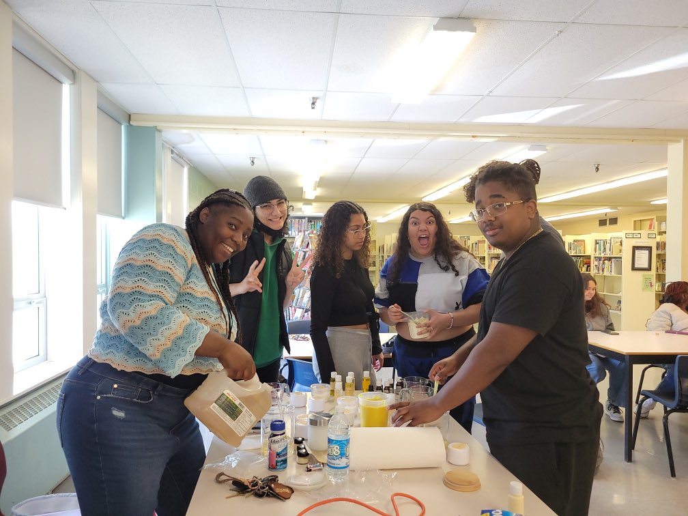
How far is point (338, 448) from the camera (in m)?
1.309
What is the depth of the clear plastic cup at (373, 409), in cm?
161.8
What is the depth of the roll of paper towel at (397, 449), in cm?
137.9
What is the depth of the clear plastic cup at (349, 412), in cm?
177.3
